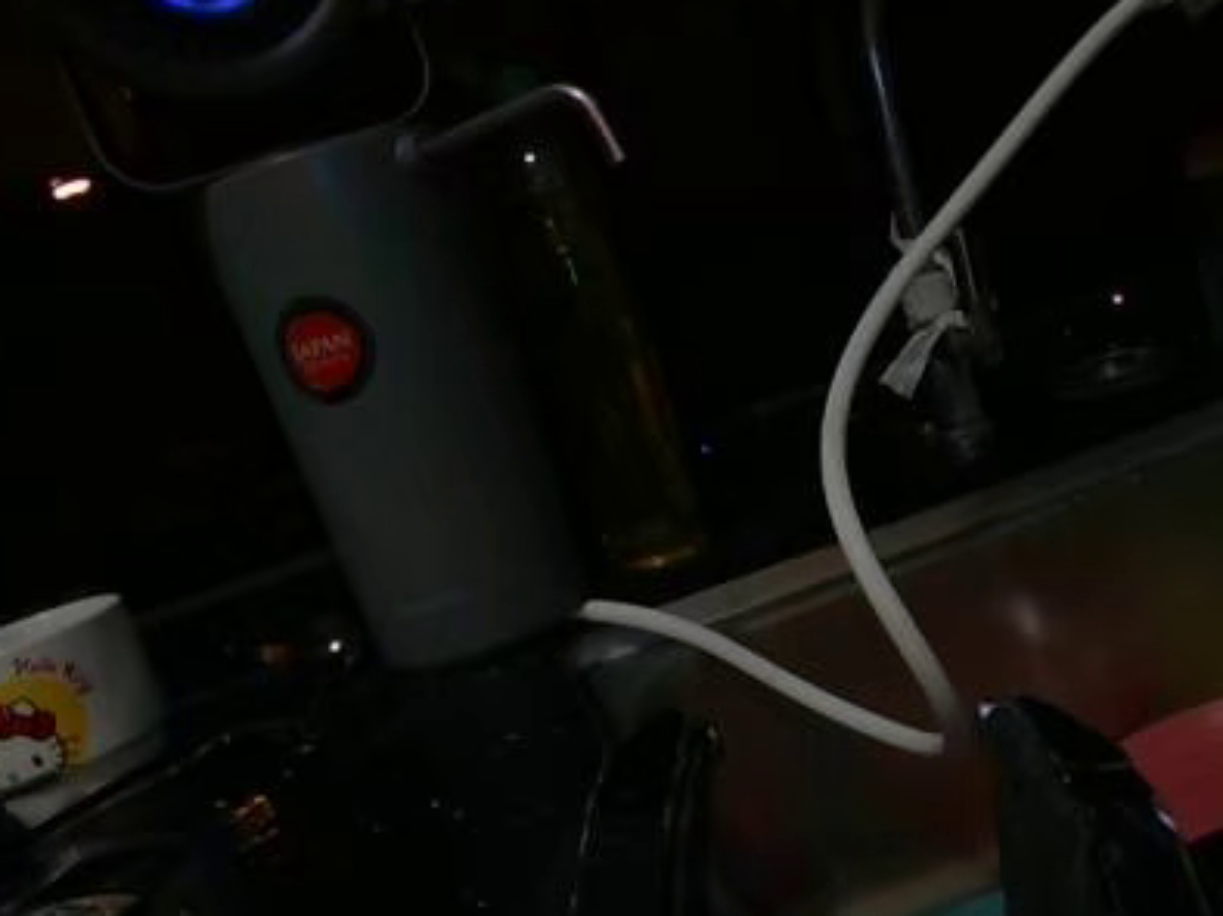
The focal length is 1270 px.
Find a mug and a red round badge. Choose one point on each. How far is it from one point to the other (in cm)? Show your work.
Mug: pixel (51, 700), depth ≈ 54.9 cm
Red round badge: pixel (327, 349), depth ≈ 57.5 cm
Offset in the image plane ≈ 19.3 cm
Depth offset = 57.5 − 54.9 = 2.6 cm
Total distance = √(offset in the image plane² + depth offset²) = √(19.3² + 2.6²) = 19.5 cm
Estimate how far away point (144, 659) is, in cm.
58.5
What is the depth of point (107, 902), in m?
0.45
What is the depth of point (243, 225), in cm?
56.2
